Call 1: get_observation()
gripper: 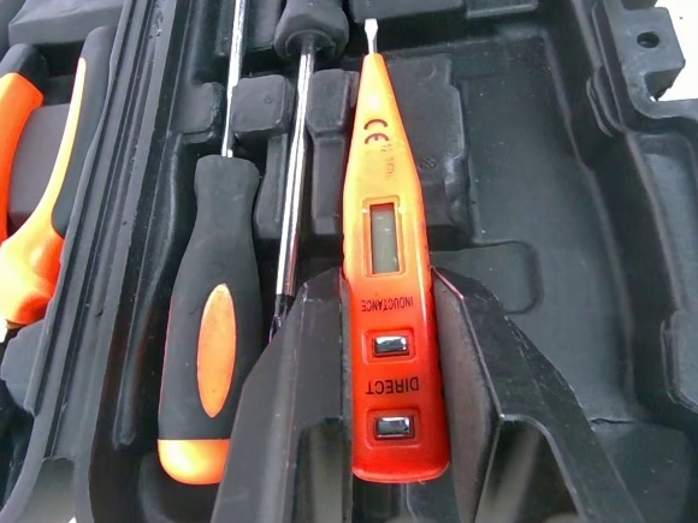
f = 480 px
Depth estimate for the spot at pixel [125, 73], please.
144 mm
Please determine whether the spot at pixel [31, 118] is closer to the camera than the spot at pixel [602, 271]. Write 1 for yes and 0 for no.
0
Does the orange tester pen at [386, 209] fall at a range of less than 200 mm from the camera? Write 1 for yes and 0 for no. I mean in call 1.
1
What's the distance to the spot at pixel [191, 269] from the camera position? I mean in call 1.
121 mm
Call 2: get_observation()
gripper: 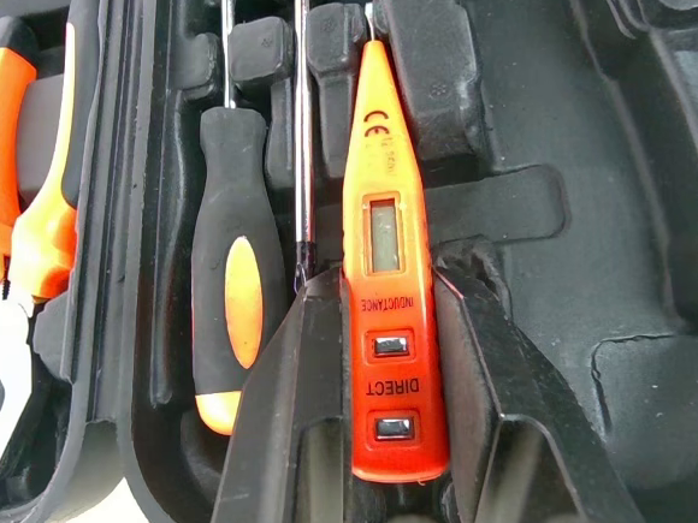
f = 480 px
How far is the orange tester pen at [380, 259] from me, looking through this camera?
92 mm
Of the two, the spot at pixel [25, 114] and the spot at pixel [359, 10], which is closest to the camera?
the spot at pixel [359, 10]
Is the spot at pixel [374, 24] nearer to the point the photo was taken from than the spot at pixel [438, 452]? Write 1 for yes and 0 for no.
0
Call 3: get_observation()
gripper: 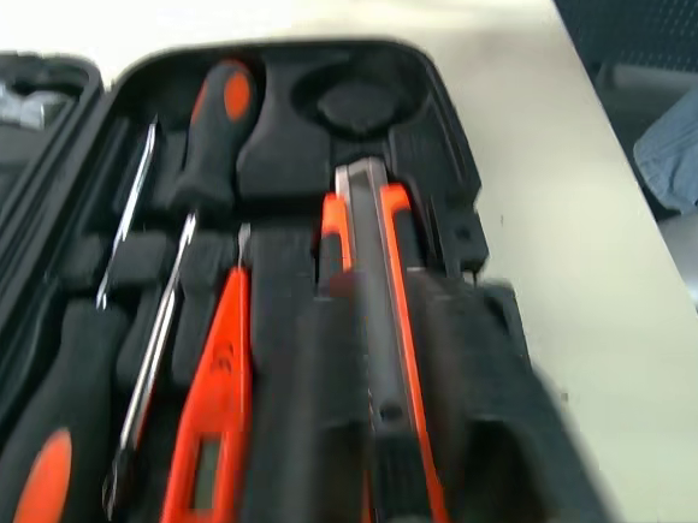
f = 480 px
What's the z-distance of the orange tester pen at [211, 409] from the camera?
120 mm
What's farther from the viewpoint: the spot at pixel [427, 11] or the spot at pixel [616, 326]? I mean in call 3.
the spot at pixel [427, 11]
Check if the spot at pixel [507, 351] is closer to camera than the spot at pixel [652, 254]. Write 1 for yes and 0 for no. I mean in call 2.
1
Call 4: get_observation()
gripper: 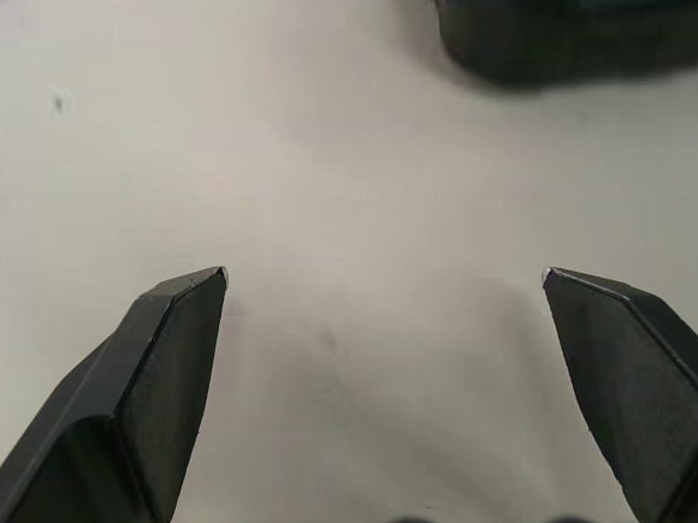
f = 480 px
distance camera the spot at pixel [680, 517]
62 mm
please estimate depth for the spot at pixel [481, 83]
154 mm
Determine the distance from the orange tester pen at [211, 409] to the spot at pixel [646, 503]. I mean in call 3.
113 mm
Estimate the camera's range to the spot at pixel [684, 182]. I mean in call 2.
98 mm
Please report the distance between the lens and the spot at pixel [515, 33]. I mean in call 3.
270 mm
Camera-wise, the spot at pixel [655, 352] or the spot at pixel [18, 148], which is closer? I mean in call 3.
the spot at pixel [655, 352]
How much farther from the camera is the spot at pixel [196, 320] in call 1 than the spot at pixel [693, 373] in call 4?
53 mm
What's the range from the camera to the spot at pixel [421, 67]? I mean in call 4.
159 mm
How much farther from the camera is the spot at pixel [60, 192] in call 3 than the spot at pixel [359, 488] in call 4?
64 mm
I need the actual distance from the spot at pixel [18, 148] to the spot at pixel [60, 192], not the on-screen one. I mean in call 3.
42 mm
